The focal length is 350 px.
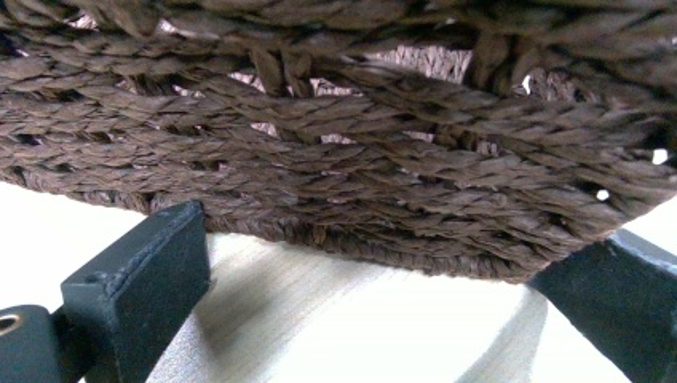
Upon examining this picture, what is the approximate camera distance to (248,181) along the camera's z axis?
71 mm

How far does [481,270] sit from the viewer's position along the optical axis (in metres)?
0.091

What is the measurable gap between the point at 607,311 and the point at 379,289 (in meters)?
0.051

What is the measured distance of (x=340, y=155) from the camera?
61 mm

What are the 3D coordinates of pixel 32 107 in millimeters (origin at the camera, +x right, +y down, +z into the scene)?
(-62, -17, 69)

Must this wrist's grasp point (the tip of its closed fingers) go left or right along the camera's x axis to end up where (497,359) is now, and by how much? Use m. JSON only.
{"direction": "right", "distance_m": 0.032}

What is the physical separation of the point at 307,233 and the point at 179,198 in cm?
3.3

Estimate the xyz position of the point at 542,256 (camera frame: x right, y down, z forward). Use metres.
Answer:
(0.040, 0.013, 0.068)

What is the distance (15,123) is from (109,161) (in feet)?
0.063

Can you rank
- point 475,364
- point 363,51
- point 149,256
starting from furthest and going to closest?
1. point 475,364
2. point 149,256
3. point 363,51

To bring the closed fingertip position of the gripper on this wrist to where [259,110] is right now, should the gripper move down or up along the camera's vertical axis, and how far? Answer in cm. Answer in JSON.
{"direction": "up", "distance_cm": 1.9}

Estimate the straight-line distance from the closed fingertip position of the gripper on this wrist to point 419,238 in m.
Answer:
0.030

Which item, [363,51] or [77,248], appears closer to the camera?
[363,51]

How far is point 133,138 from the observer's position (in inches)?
2.87

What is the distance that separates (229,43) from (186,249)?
49mm

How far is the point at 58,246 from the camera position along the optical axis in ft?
0.330

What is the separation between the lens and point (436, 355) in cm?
9.0

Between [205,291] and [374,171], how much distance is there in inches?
2.23

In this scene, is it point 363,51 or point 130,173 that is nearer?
point 363,51

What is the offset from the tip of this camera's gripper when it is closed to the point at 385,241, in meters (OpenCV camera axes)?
(0.003, 0.005, -0.024)

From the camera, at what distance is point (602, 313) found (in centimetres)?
6.6

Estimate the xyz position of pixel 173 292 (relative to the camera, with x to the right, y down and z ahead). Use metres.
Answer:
(-0.034, 0.021, 0.071)

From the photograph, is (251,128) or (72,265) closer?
(251,128)

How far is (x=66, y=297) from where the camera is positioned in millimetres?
53

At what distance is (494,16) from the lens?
3.1 centimetres

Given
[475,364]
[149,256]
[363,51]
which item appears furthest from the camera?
[475,364]

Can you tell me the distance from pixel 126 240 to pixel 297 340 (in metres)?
0.050
